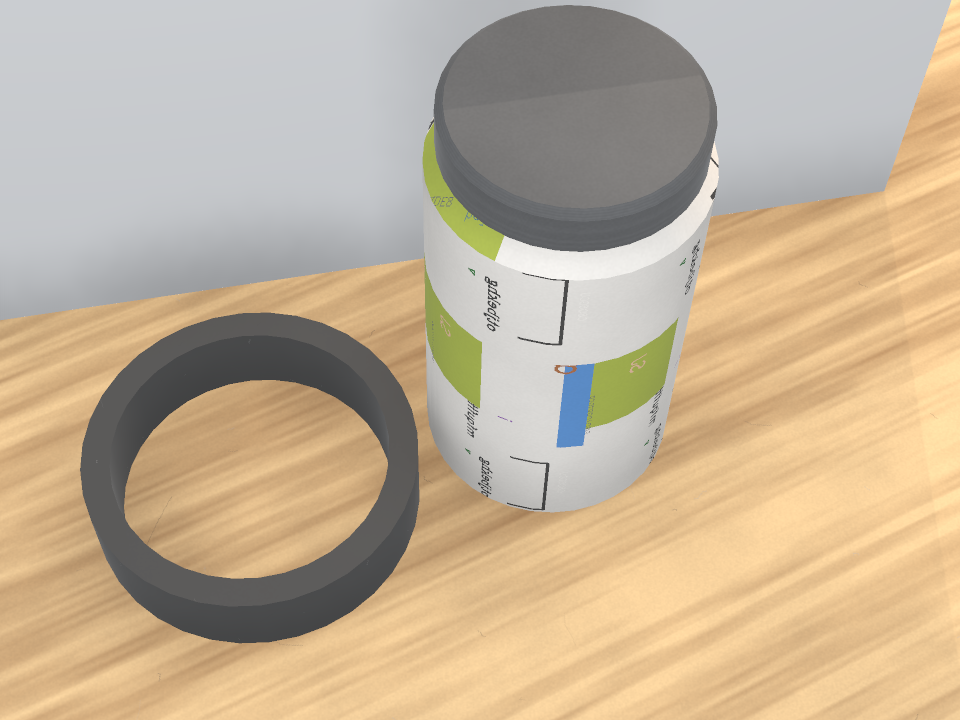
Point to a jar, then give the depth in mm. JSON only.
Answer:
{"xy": [562, 250], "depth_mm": 369}

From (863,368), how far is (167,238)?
211mm

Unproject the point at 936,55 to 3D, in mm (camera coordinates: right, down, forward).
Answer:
(156, -104, 572)

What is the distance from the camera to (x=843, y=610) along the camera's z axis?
1.509ft

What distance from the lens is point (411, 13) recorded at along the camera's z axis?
0.431 m

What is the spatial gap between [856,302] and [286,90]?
189mm

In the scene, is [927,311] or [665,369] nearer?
[665,369]

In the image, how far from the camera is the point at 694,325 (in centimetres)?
51.0

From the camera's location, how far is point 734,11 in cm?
45.4

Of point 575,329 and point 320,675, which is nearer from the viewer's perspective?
point 575,329

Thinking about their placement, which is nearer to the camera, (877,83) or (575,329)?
(575,329)

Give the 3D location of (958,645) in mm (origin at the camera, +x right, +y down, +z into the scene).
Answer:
(130, 78, 455)

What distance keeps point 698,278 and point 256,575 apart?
165 millimetres

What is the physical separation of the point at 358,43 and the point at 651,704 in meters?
0.191

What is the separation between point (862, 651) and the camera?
454 millimetres

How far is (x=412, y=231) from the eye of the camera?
0.509 meters

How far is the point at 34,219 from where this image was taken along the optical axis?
0.471 m

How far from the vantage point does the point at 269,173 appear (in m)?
0.474
